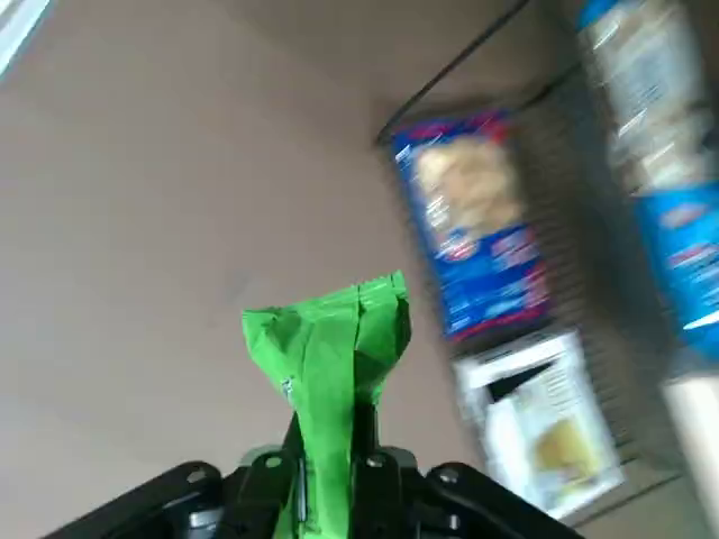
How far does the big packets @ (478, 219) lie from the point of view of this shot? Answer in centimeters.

It's roughly 41.1 centimeters from the lens.

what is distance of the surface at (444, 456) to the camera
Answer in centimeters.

44.0 centimeters, roughly.

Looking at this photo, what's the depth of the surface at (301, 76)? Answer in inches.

It's roughly 16.9 inches from the lens.

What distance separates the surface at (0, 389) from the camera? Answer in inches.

Approximately 14.6 inches.

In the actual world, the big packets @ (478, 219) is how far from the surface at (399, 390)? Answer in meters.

Approximately 0.184 meters.

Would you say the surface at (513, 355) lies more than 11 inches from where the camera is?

yes

